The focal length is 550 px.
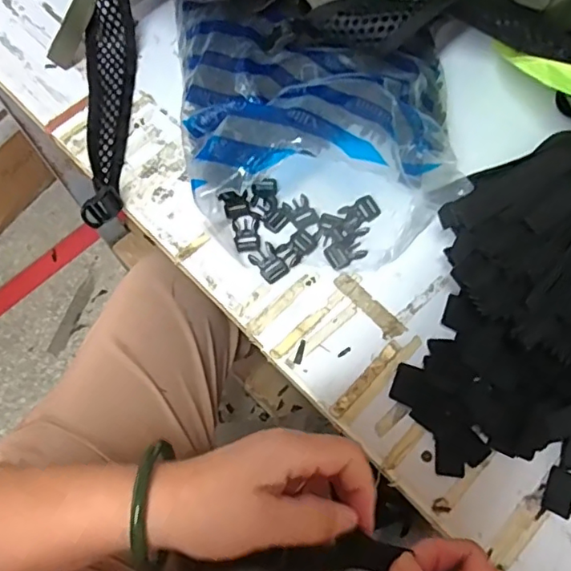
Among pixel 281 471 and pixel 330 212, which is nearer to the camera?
pixel 281 471

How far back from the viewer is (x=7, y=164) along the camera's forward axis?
46.04 inches

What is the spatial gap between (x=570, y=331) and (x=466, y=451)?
0.365ft

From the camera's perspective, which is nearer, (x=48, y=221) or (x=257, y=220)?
(x=257, y=220)

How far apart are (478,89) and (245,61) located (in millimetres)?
226

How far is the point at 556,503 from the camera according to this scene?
384mm

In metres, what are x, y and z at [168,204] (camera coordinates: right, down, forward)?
(-0.103, -0.071, 0.482)

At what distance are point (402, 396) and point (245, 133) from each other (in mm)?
226

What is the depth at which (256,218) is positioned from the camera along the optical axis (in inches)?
18.55

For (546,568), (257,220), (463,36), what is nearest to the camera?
(546,568)

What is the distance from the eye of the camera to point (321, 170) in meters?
0.487

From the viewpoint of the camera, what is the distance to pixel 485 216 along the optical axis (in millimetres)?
382

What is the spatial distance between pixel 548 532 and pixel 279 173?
343 mm

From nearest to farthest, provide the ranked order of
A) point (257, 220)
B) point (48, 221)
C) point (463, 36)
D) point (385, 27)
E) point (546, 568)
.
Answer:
point (546, 568), point (385, 27), point (257, 220), point (463, 36), point (48, 221)

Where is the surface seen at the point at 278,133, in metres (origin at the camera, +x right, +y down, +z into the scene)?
(-0.005, -0.107, 0.389)

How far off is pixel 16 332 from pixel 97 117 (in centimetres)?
84.7

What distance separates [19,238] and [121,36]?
0.895 m

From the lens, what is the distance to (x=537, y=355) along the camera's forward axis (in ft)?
1.287

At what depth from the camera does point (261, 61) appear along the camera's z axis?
0.455m

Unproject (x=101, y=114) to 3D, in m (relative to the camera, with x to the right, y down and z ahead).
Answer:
(-0.171, -0.159, 0.510)

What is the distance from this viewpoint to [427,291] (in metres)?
0.445

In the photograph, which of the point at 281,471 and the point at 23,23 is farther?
the point at 23,23

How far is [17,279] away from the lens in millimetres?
1255
